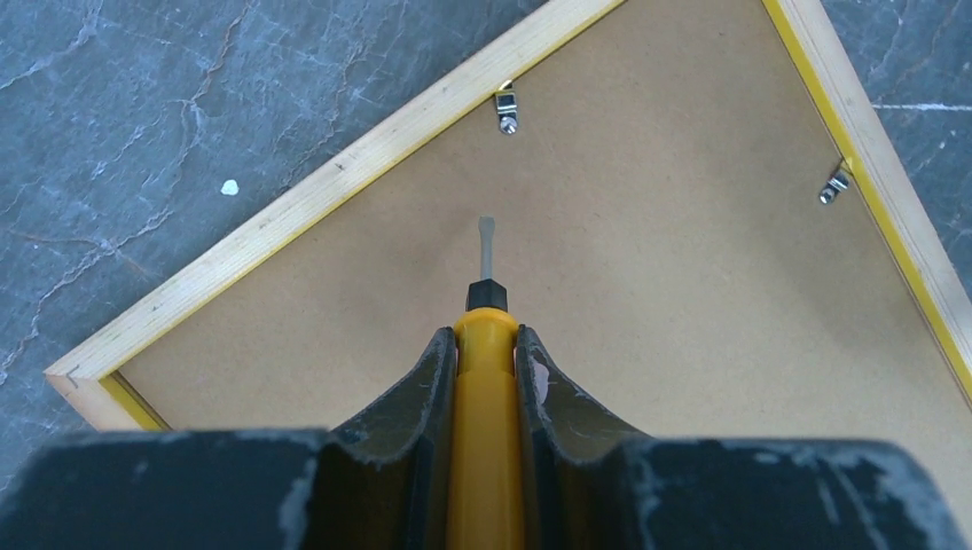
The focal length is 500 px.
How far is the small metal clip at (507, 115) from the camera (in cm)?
19.6
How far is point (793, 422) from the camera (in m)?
0.237
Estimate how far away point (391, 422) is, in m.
0.080
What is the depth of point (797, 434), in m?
0.238
